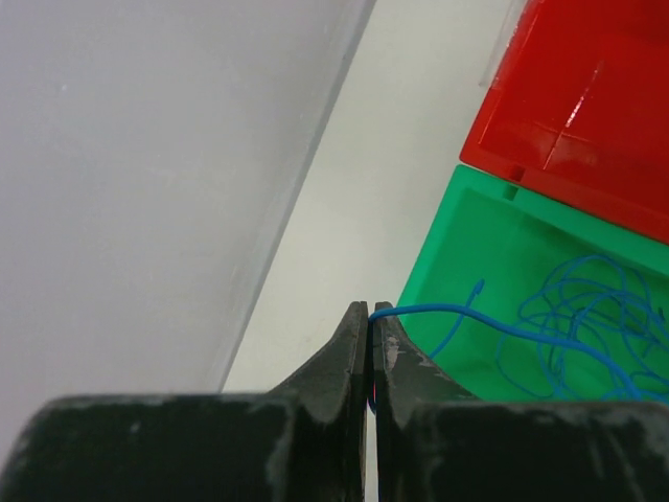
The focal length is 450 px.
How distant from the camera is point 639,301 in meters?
0.226

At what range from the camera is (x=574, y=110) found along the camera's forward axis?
0.840 ft

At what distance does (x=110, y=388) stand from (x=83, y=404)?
48.7 centimetres

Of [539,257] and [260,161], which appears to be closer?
[539,257]

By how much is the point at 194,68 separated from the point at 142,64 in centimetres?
3.8

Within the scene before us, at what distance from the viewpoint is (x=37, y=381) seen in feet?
1.363

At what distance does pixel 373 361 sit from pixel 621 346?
20.3 cm

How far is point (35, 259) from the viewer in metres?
0.366

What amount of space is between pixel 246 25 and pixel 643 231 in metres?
0.330

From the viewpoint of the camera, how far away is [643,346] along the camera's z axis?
22.4 cm

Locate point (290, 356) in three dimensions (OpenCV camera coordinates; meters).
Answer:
(-0.042, 0.101, 0.440)

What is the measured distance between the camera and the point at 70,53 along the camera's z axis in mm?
316

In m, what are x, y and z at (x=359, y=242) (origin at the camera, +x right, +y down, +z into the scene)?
(0.022, -0.008, 0.386)

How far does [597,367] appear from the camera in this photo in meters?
0.238

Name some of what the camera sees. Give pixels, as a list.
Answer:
- blue wire (430,307)

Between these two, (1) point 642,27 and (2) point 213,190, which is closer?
(1) point 642,27

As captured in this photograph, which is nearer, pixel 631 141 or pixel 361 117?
pixel 631 141

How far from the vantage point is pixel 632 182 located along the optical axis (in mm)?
233
